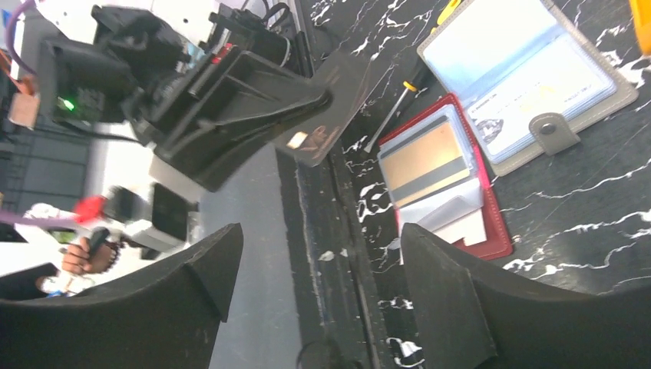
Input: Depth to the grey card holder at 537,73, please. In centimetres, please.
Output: 26.2 centimeters
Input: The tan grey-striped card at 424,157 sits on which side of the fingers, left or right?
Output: Right
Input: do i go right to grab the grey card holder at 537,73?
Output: Yes
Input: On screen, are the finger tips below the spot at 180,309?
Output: No
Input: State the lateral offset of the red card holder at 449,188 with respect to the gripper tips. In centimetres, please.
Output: Right 12.3 centimeters
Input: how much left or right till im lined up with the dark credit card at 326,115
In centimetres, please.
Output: Right 0.9 centimeters
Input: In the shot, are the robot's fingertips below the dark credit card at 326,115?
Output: Yes
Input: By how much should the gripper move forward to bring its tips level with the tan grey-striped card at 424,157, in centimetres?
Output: 14.6 centimeters
